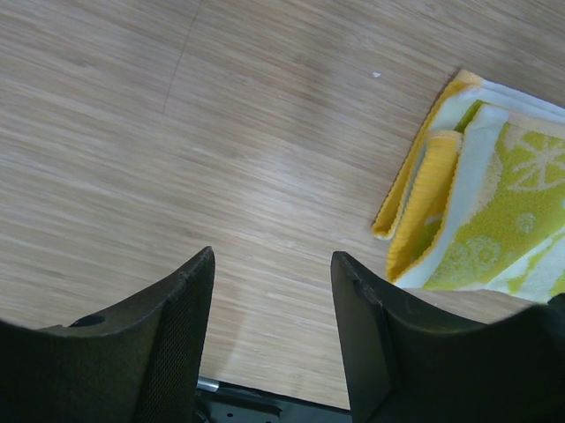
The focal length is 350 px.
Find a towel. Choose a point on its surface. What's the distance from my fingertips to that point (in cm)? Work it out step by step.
Where the fingertips would meet: at (275, 255), depth: about 14.9 cm
Towel: at (471, 215), depth: about 22.2 cm
Ahead = object depth - fingertip depth = 22.2 - 14.9 = 7.3 cm
Right of the fingertips: about 12.5 cm
Down from the fingertips: about -1.7 cm
Distance = sqrt(ahead^2 + right^2 + down^2) = sqrt(7.3^2 + 12.5^2 + (-1.7)^2) = 14.6 cm
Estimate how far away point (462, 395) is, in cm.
5.2
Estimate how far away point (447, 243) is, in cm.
22.3
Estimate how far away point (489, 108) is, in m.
0.20
